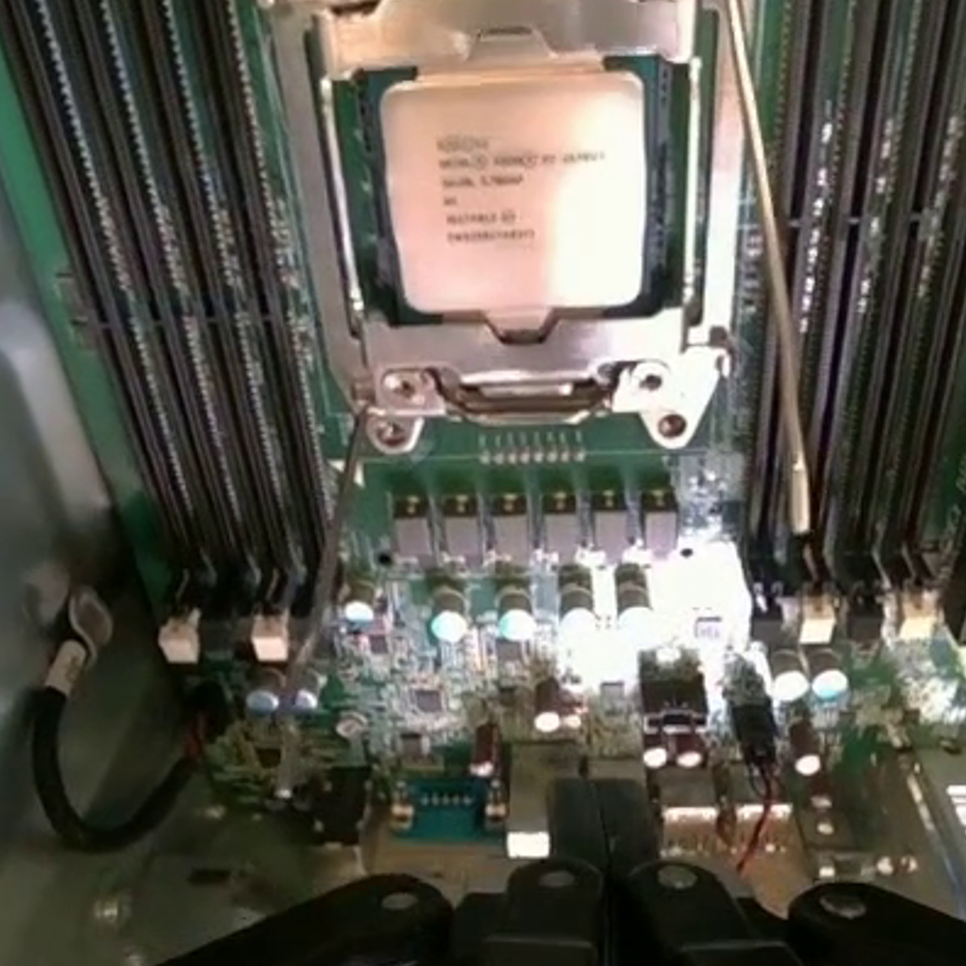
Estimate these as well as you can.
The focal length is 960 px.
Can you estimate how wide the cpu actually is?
Probably around 2 inches.
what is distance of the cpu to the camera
I'd estimate 6 inches.
